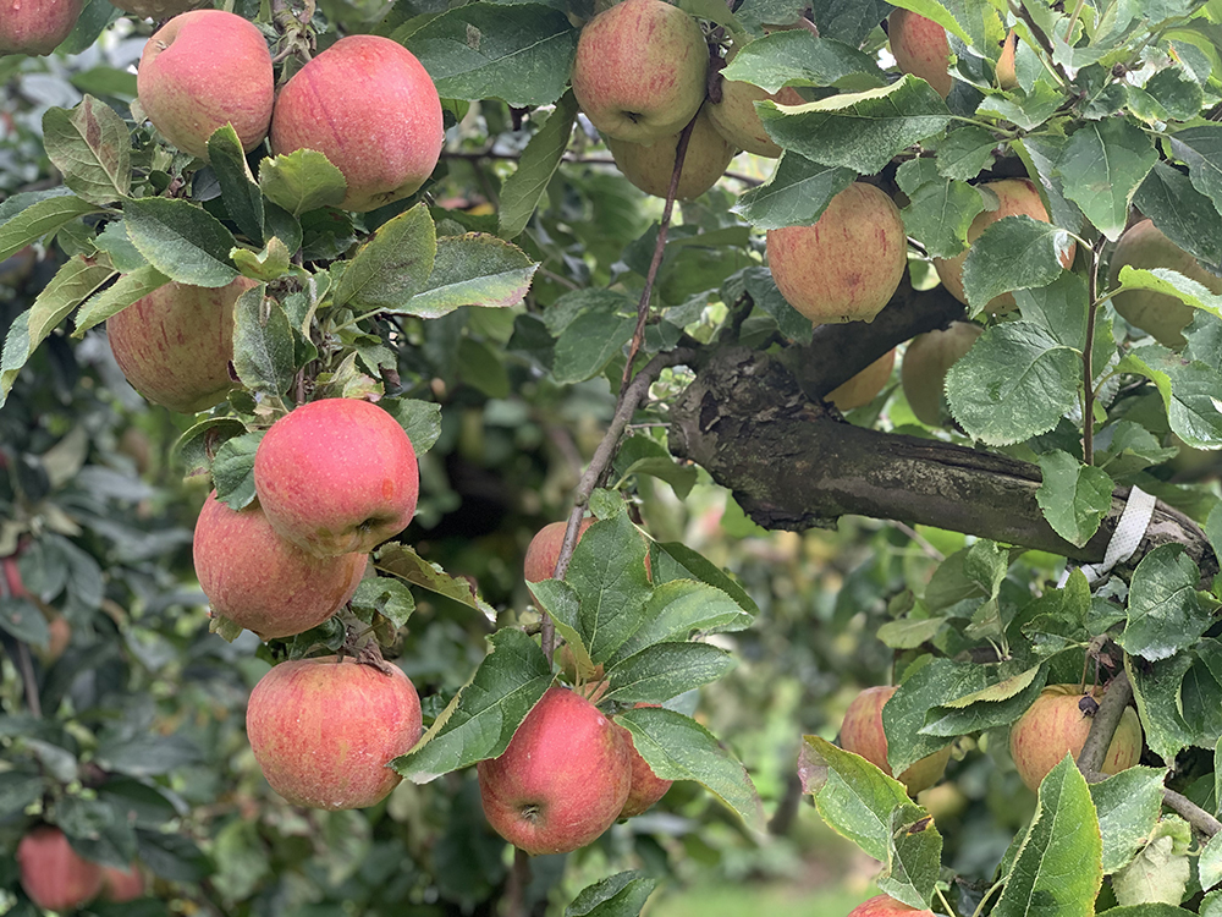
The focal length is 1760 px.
Question: Set the gripper width for the yellow-green apple located at (x=332, y=730): how wide is it? A rough figure will do.
Answer: approx. 0.07 metres

Question: The green leaf located at (x=859, y=124) — how long is it? A rough figure will do.
Answer: approx. 0.08 metres

Question: Quick check: width of the apple located at (x=364, y=117)? A rough figure will do.
Answer: approx. 0.07 metres

Question: camera to the green leaf located at (x=859, y=124) distance pls
A rough figure will do.
Answer: approx. 0.79 metres

Question: Camera-to-yellow-green apple located at (x=332, y=730) range? A rough figure will do.
Answer: approx. 0.75 metres

